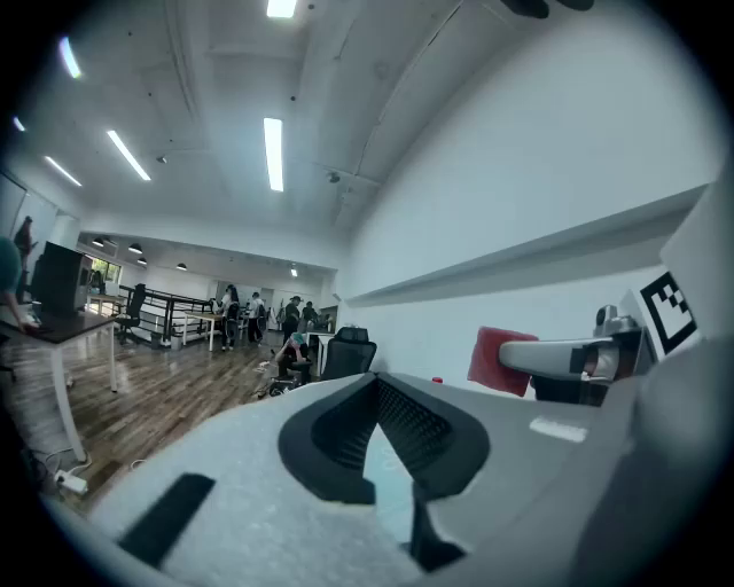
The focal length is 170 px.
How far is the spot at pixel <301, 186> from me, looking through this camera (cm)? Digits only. 257.1
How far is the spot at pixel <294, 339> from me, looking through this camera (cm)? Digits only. 237.2
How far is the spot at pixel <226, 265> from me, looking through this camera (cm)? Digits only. 454.5
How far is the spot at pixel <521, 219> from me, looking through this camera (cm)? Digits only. 59.2
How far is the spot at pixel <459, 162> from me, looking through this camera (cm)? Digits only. 96.0
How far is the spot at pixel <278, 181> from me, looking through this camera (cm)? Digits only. 198.9
